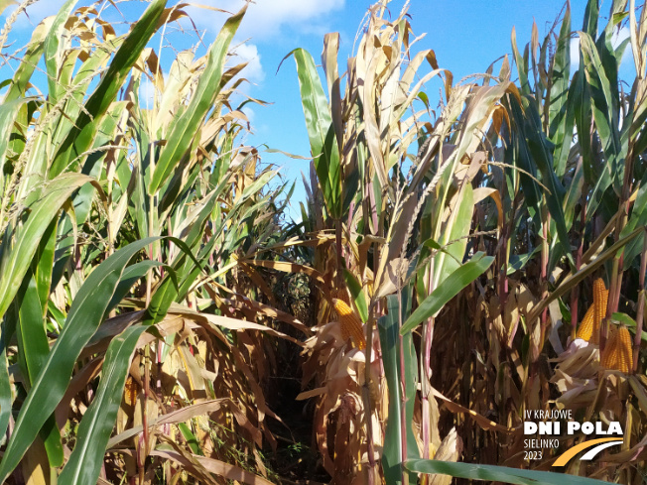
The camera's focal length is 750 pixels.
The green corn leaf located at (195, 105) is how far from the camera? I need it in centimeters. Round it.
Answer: I'd estimate 172 cm.
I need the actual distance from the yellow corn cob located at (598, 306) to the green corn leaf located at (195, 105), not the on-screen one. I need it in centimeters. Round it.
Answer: Roughly 110 cm in a straight line.
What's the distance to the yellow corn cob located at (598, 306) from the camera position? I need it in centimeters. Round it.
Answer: Maybe 188 cm.
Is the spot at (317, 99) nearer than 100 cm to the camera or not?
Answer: no
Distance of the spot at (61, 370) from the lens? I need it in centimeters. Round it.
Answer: Somewhere near 135 cm.
